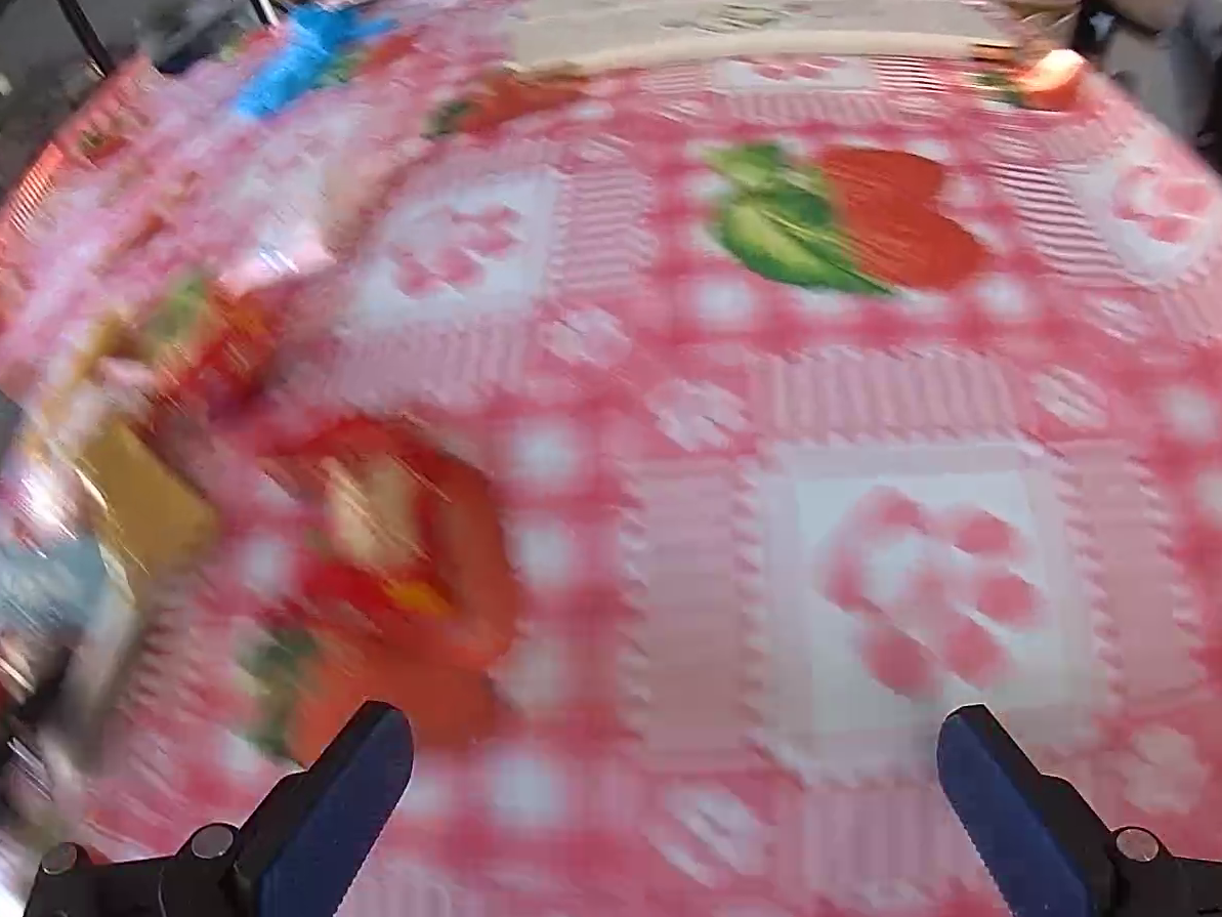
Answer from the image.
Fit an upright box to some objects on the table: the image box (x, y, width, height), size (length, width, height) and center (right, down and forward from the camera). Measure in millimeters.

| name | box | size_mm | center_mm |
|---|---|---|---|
| red snack packet | [270, 416, 250, 254] | [80, 61, 17] | [-59, 14, 144] |

